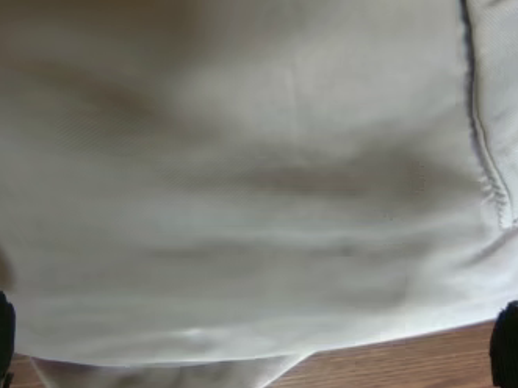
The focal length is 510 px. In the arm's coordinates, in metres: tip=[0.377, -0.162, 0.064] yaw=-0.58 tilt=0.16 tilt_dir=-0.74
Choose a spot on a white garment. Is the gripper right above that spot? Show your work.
White garment: pixel (277, 105)
Going straight down, the gripper lands at: (218, 147)
Gap right in the image ~ 0.017 m
Gap up in the image ~ 0.014 m
Image right, in the arm's axes = (cos(yaw), sin(yaw)) = (cos(-0.58), sin(-0.58)) = (0.836, -0.548)
Image up, in the arm's axes = (-sin(yaw), cos(yaw)) = (0.548, 0.836)
Move = gap right * image right + gap up * image up = 0.017 * (0.836, -0.548) + 0.014 * (0.548, 0.836) = (0.022, 0.002) m
Goal = tip + move = (0.377, -0.162) + (0.022, 0.002) = (0.399, -0.160) m
Length of the move = sqrt(0.022**2 + 0.002**2) = 0.022 m
Lined up (within 0.02 m)? 0.022 >= 0.02, so no
